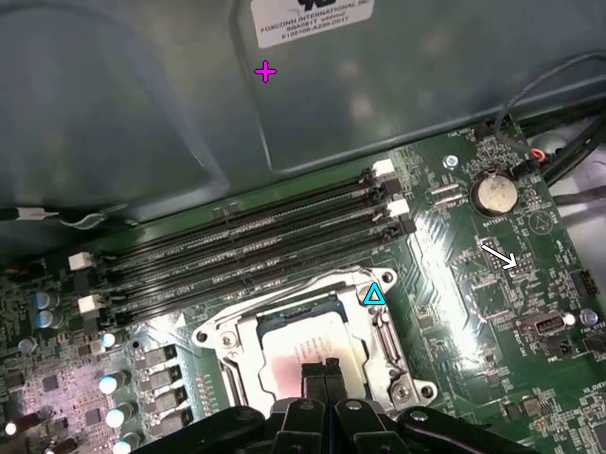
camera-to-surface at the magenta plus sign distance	10 centimetres
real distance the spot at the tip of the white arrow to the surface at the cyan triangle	7 centimetres
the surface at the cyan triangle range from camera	18 centimetres
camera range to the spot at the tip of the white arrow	19 centimetres
